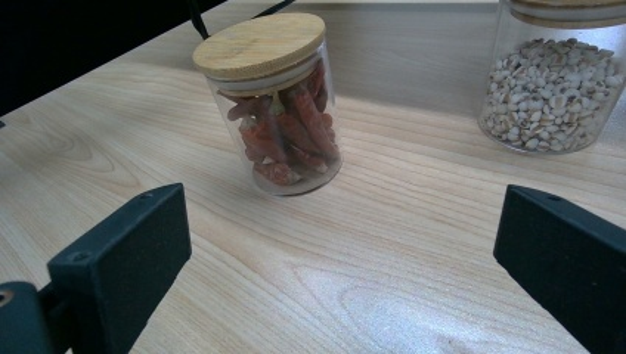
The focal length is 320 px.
> Depth reading at point 151,101? I need it in inches.
14.1 in
> How far into the scene is point 363,279, counting from the camera? I need it in inches.
5.6 in
> How far is point 389,193 away from point 313,151? I need it in inches.
1.9 in
> Could you estimate how far point 238,306 is from the camera? I need it in inches.
5.7 in
> Identify the one closer to the camera: point 282,304 or point 389,193.
Point 282,304
